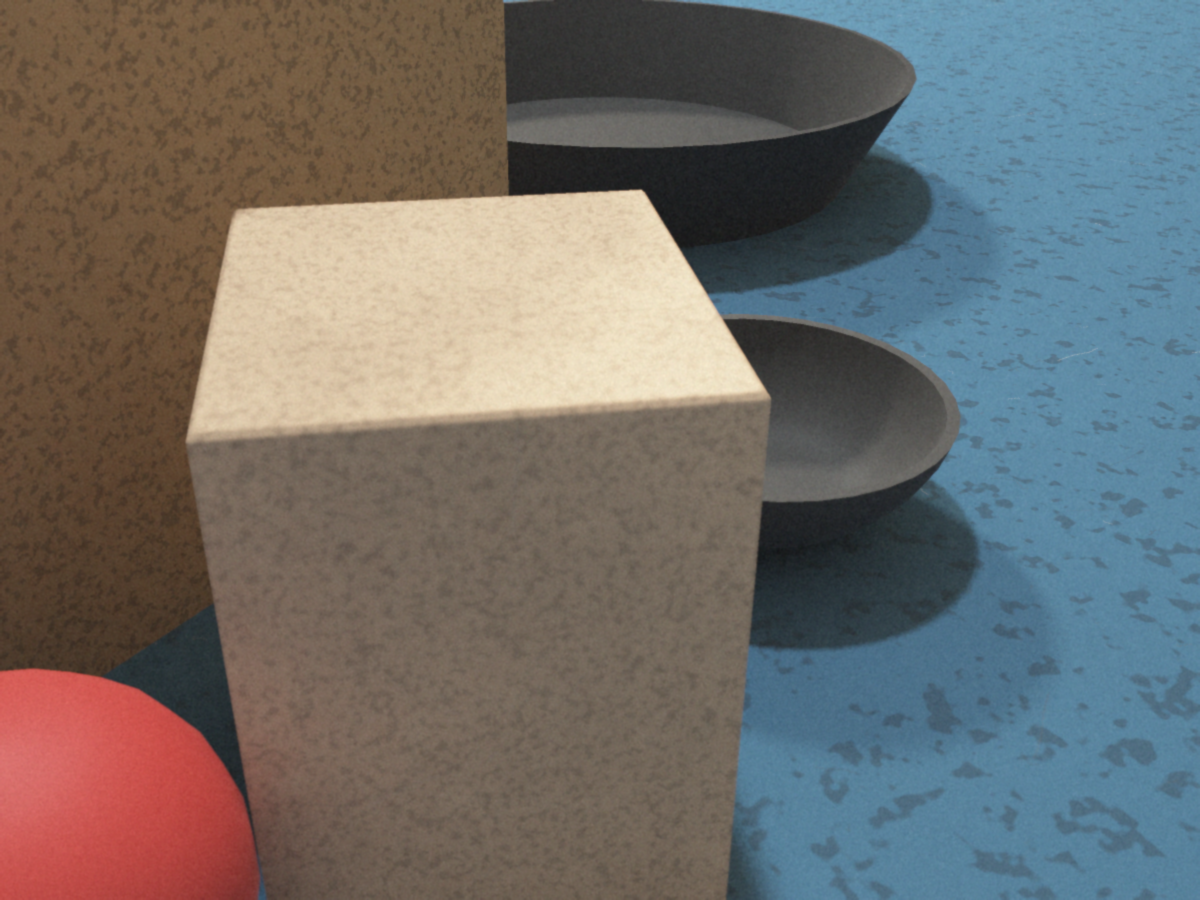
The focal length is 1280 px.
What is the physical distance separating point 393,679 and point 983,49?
0.66m

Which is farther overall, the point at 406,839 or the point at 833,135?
the point at 833,135

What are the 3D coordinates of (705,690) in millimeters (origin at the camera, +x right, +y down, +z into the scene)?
(15, 35, 185)

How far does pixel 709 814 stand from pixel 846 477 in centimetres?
13.8

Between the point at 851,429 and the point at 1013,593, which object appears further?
the point at 851,429

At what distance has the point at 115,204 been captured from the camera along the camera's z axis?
22.7 cm

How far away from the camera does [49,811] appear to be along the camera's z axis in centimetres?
15.2

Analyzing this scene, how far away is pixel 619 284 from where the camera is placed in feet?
0.62

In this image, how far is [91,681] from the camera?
0.17 m

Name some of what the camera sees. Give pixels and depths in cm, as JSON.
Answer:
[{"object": "box", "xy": [480, 548], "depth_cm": 16.5}]

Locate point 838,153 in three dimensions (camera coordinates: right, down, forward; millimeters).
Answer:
(85, -106, 457)

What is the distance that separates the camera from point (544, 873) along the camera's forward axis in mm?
198

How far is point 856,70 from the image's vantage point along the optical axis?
553mm

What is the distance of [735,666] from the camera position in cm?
18.3

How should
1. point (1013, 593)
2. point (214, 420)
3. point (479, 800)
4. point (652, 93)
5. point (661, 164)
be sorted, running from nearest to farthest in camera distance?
point (214, 420), point (479, 800), point (1013, 593), point (661, 164), point (652, 93)

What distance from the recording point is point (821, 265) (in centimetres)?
44.9

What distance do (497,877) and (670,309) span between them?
9.1 centimetres

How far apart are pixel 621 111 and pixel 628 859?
0.46 m
